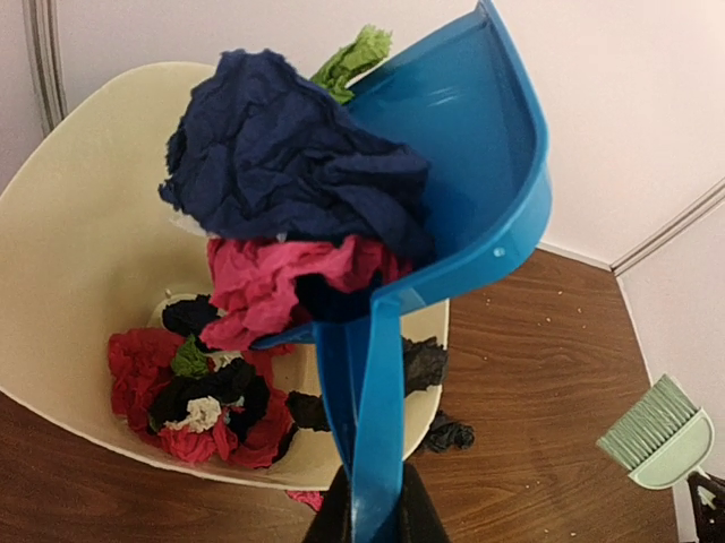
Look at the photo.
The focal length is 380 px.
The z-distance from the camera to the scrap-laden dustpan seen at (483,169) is 10 cm.
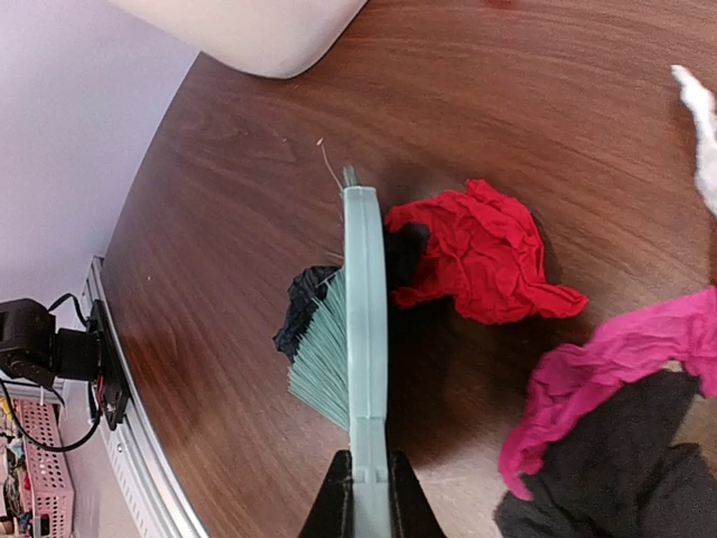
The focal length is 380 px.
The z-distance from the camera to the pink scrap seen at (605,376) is 11 cm.
